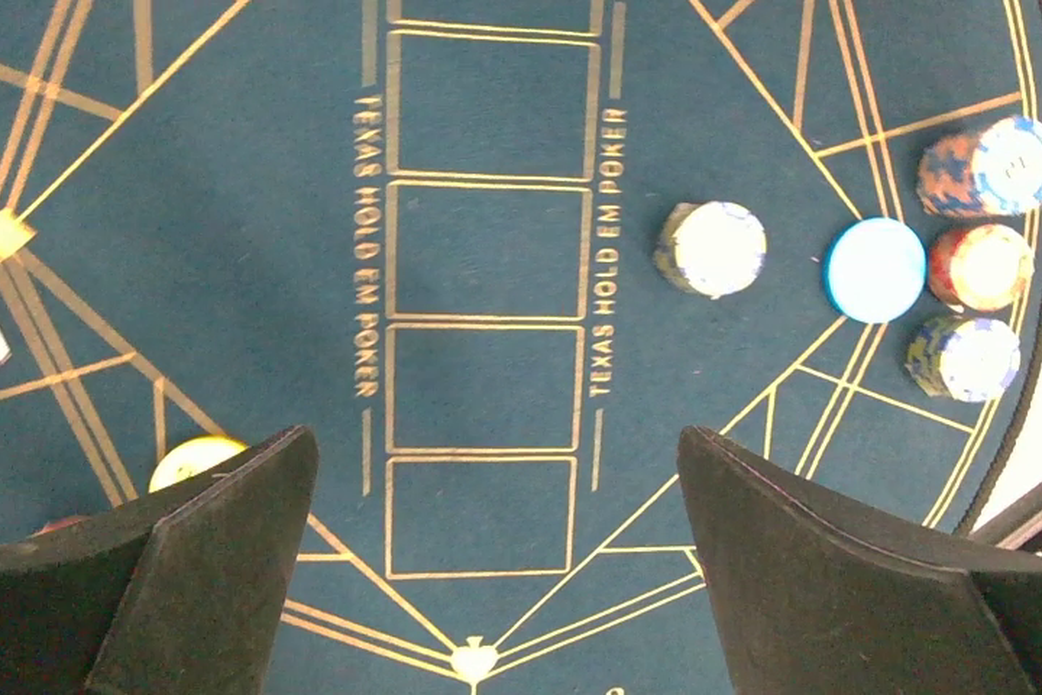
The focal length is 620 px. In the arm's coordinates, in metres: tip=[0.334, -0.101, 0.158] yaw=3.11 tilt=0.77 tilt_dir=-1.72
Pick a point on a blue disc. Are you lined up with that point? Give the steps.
Blue disc: at (874, 259)
Spot straight below the gripper: (472, 361)
Error right in the picture ≈ 0.193 m
Error up in the picture ≈ 0.047 m
Picture right, in the arm's axes = (cos(yaw), sin(yaw)) = (cos(3.11), sin(3.11)) = (-1.000, 0.032)
Picture up, in the arm's axes = (-sin(yaw), cos(yaw)) = (-0.032, -1.000)
Move = error right * picture right + error up * picture up = 0.193 * (-1.000, 0.032) + 0.047 * (-0.032, -1.000) = (-0.195, -0.041) m
New position = tip + move = (0.334, -0.101) + (-0.195, -0.041) = (0.139, -0.142) m
Distance to move = sqrt((-0.195)^2 + (-0.041)^2) = 0.199 m
Lined up (within 0.02 m)? 0.199 >= 0.02, so no
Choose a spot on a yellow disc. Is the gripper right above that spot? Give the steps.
Yellow disc: at (193, 455)
Spot straight below the gripper: (472, 361)
Error right in the picture ≈ -0.125 m
Error up in the picture ≈ -0.040 m
Picture right, in the arm's axes = (cos(yaw), sin(yaw)) = (cos(3.11), sin(3.11)) = (-1.000, 0.032)
Picture up, in the arm's axes = (-sin(yaw), cos(yaw)) = (-0.032, -1.000)
Move = error right * picture right + error up * picture up = -0.125 * (-1.000, 0.032) + (-0.040) * (-0.032, -1.000) = (0.126, 0.036) m
New position = tip + move = (0.334, -0.101) + (0.126, 0.036) = (0.460, -0.065) m
Distance to move = sqrt(0.126^2 + 0.036^2) = 0.131 m
Lined up (within 0.02 m)? 0.131 >= 0.02, so no
